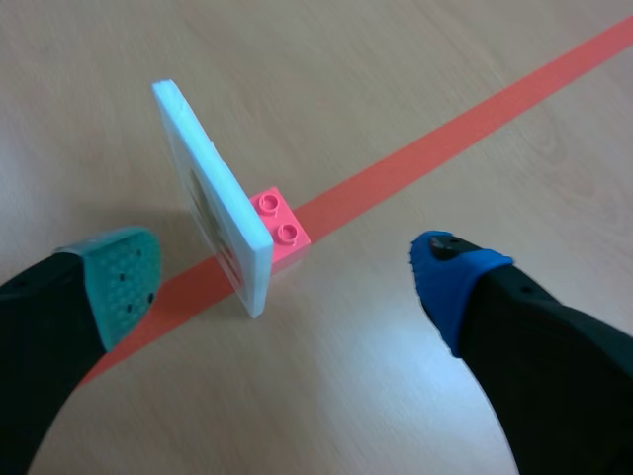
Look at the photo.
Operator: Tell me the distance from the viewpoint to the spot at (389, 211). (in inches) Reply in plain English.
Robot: 8.1 inches.
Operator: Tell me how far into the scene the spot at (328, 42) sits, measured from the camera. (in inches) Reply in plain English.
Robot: Around 9.5 inches.
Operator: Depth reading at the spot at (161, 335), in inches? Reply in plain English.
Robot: Estimated at 6.5 inches.
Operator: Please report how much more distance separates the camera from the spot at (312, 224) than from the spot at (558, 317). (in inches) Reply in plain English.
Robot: It's 4.9 inches deeper.
